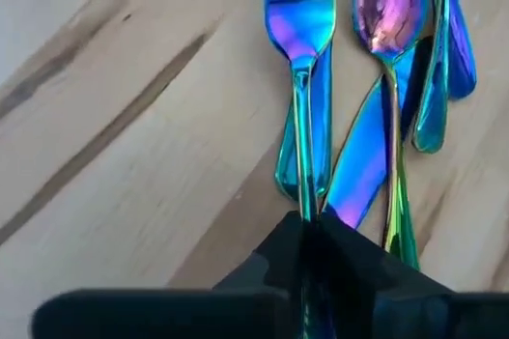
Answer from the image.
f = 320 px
Estimate the sideways and vertical offset of the blue knife @ (358,165) from the gripper's line of sight. Measure in millimetres. Digits only. Use signs: + is right and down. Answer: 16, -19
Relative to the TCP, is the spoon @ (390,39) off to the right? (yes/no) Answer: yes
Along the gripper's pointing direction, would the blue knife @ (358,165) lie beyond a 20 millimeters advance? (yes/no) Answer: no
From the wrist camera view, how far is the fork @ (299,58) from the fingertips? Measure in millimetres. Digits only. Answer: 57
how far ahead along the gripper direction is the spoon @ (390,39)
Measure in millimetres. Digits only. Answer: 32
Up or down in my own frame, to aim at the spoon @ (390,39)? Answer: up
